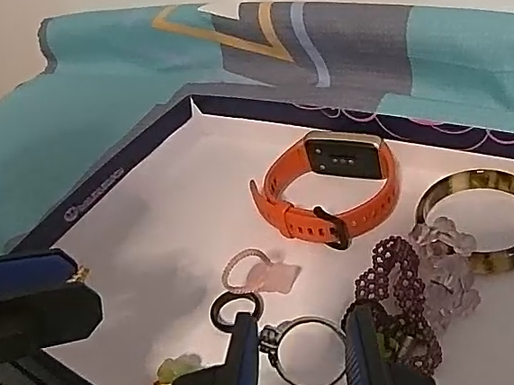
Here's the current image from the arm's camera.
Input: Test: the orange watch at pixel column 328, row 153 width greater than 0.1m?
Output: No
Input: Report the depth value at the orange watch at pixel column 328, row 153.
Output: About 0.286m.
